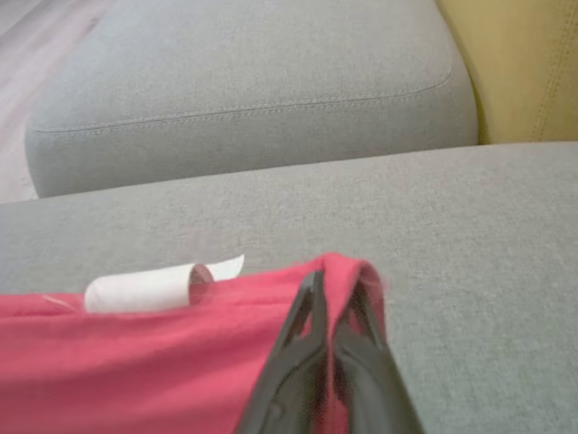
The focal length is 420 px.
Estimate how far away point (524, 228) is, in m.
0.25
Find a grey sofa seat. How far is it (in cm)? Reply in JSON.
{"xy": [267, 59], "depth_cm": 47.5}
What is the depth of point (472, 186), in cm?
29.1
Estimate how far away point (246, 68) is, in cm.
47.2
